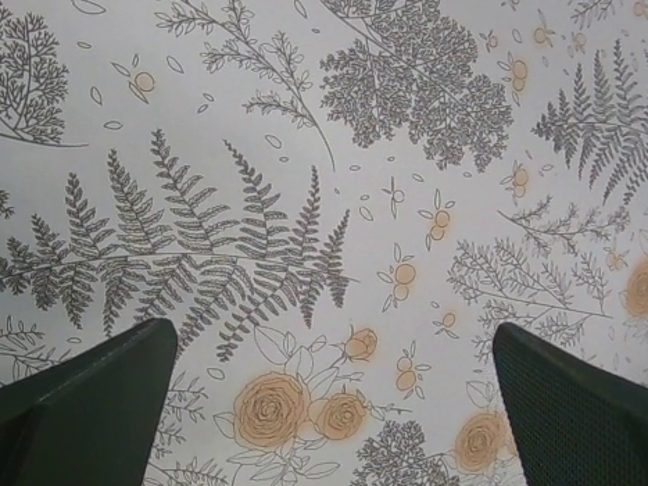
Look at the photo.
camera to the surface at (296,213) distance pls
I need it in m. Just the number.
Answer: 0.256
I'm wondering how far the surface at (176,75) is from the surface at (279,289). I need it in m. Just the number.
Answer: 0.103
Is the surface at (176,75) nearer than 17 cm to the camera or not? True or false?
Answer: false
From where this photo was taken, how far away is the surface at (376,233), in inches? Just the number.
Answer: 10.9
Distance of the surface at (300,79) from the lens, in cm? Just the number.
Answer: 24.9
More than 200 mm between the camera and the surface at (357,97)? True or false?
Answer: true
